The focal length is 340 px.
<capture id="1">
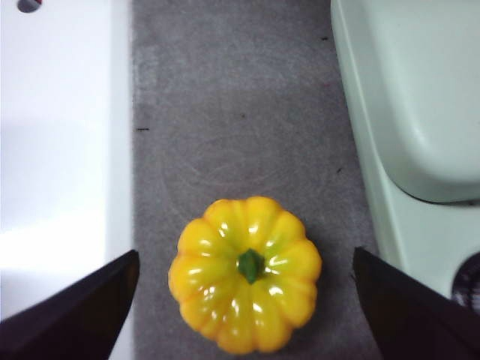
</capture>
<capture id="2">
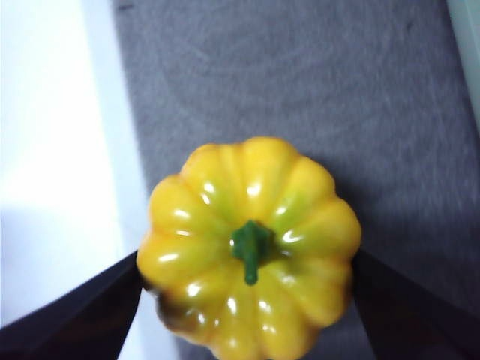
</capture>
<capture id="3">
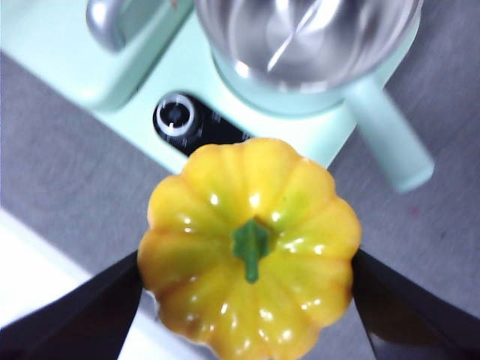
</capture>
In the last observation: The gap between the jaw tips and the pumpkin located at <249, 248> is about 2.5 centimetres.
